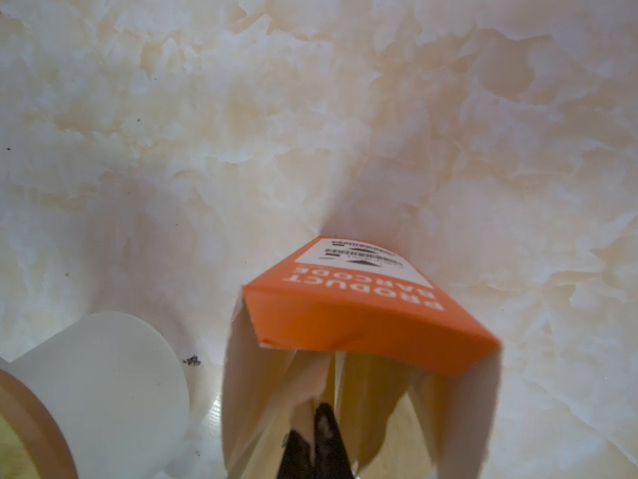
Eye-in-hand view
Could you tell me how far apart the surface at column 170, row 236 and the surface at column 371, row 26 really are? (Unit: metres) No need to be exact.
0.16
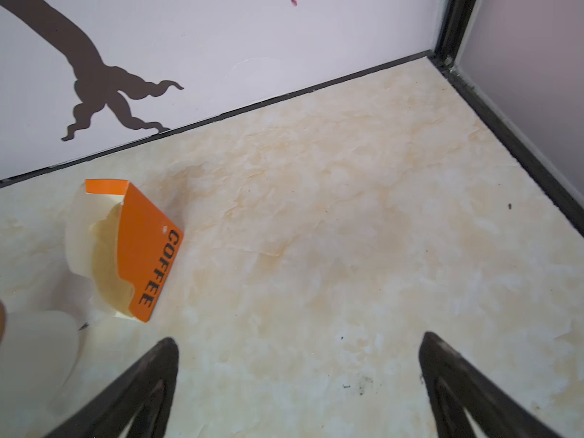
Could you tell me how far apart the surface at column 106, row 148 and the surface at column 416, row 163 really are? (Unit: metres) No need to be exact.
0.57
